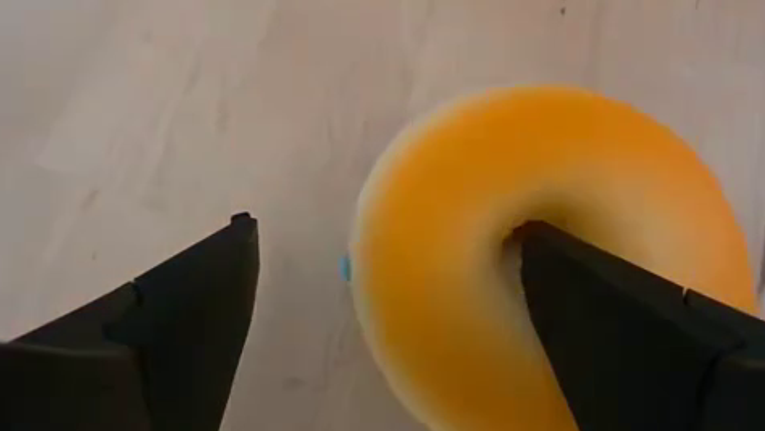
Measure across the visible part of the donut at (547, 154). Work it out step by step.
Real size ≈ 8.2 cm
Edges: (376, 360), (686, 147)
Size in the image = √((686 − 376)² + (360 − 147)²) = 376 px
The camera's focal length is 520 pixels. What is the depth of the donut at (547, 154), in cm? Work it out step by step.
Distance = focal length × real size / size in the image = 520 × 8.2 / 376 = 11.3 cm
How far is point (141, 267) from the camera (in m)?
0.137
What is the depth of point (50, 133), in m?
0.152
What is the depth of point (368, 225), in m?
0.110
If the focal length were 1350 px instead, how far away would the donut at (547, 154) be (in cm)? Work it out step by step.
Distance = focal length × real size / size in the image = 1350 × 8.2 / 376 = 29.4 cm
